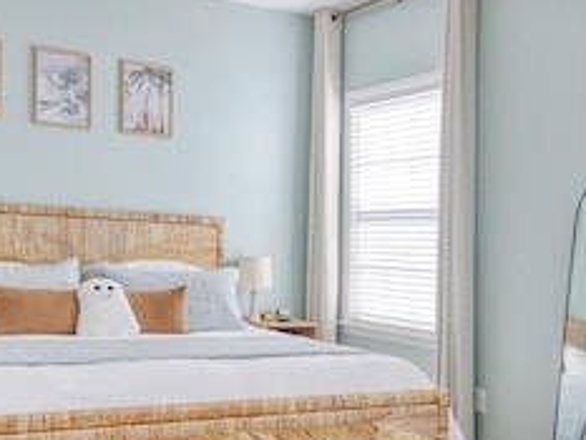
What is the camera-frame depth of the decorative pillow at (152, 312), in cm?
439.1
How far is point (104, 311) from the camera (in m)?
4.156
